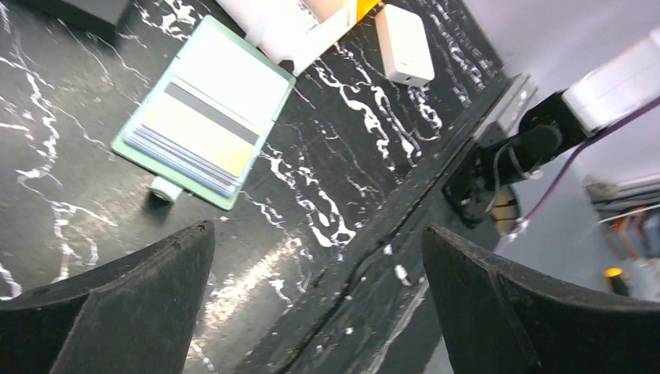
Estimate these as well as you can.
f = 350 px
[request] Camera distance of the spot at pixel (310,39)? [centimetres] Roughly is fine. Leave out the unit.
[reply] 35
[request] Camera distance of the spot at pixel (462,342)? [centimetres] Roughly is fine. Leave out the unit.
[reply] 11
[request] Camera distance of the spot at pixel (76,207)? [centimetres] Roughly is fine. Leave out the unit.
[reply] 24
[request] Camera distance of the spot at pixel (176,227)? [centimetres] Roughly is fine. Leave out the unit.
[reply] 27
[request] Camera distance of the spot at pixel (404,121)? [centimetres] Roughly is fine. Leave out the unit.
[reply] 45
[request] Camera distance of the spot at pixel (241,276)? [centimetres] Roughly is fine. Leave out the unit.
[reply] 29
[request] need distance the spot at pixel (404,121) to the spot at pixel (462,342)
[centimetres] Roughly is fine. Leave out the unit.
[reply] 37
